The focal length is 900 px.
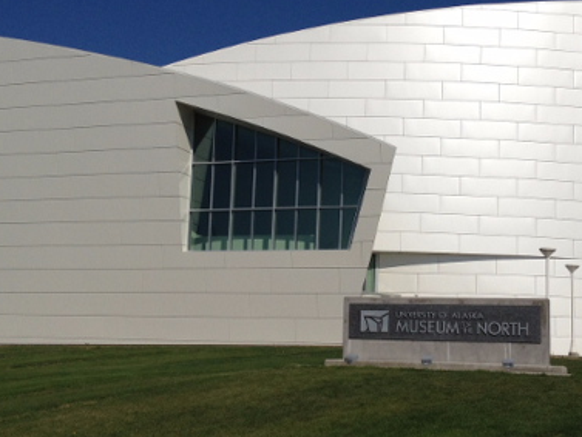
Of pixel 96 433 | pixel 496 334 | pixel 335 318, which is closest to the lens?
pixel 96 433

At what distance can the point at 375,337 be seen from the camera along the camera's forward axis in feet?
74.2

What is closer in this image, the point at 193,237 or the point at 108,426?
the point at 108,426

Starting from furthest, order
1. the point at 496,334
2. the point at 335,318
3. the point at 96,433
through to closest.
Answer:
the point at 335,318, the point at 496,334, the point at 96,433

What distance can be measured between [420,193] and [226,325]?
34.0ft

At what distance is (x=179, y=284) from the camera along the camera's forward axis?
116 feet

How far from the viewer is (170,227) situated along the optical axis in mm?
35388

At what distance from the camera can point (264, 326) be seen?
34.8 metres

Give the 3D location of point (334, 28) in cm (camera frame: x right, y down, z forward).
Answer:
(196, -859, 4059)

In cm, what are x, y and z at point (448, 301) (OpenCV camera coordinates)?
(390, 206, 2211)

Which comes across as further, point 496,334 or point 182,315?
point 182,315

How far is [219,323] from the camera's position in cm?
3521

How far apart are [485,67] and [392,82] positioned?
4.19 meters

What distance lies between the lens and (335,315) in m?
33.9

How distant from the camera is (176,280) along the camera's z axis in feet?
116

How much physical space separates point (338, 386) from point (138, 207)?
1829cm

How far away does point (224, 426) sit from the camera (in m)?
17.1

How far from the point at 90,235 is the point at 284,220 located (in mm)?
7751

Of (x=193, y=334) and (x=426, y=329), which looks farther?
(x=193, y=334)

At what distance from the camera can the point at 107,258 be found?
36.2 metres

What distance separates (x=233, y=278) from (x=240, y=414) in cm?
1728

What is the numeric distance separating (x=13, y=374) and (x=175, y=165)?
11.0m

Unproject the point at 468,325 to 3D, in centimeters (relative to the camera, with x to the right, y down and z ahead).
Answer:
(430, 258, 2162)
